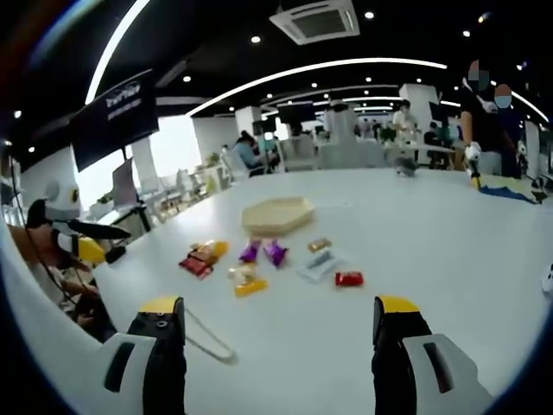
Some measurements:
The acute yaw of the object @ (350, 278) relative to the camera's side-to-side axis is 12 degrees.
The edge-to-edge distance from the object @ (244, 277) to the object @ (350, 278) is 11 centimeters.
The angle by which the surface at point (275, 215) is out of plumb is 87 degrees.
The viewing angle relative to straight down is 71 degrees.
